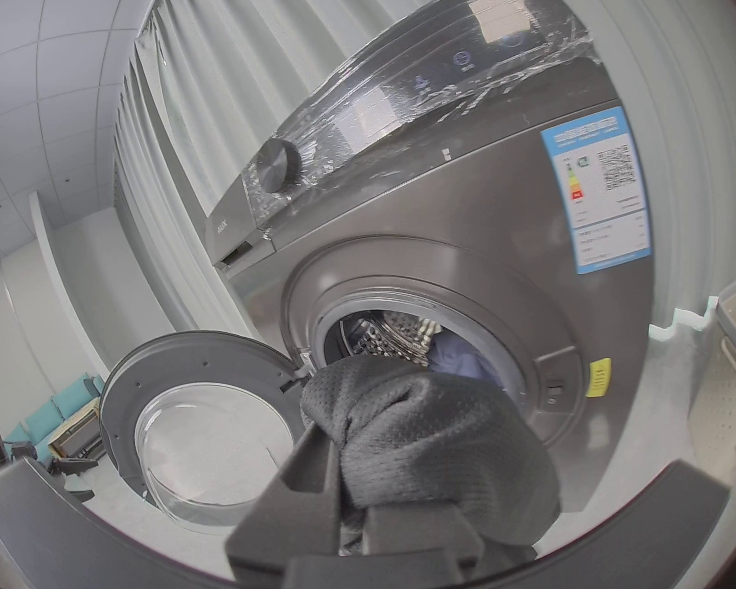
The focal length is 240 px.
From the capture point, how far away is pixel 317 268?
0.296m

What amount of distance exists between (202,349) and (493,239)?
0.419 m

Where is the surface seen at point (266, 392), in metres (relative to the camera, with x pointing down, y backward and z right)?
(0.176, -0.381, -0.176)

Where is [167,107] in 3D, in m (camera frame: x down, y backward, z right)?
(-1.183, -0.904, -1.268)

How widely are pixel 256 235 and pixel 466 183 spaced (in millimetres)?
266

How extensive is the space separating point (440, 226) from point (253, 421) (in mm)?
413

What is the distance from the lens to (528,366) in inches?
8.69

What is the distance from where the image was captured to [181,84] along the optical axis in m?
0.801

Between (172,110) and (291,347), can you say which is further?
(172,110)

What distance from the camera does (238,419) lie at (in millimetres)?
344

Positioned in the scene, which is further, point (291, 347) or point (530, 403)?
point (291, 347)

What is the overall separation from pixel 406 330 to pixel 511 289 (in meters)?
0.488

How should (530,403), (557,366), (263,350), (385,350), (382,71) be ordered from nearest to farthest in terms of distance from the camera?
(382,71), (557,366), (530,403), (263,350), (385,350)

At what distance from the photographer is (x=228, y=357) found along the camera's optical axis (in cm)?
34.8

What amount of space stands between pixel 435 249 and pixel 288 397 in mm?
362

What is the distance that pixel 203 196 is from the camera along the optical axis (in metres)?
1.119

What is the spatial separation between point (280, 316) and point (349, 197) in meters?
0.257

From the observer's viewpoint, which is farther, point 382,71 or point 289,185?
point 289,185

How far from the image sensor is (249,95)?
0.723 metres

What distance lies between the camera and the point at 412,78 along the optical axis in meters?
0.129

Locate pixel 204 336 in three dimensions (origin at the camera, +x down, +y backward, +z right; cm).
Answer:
(7.4, -33.7, -26.8)

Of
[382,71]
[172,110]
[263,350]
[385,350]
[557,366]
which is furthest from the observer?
[172,110]

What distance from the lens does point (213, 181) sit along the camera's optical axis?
41.76 inches
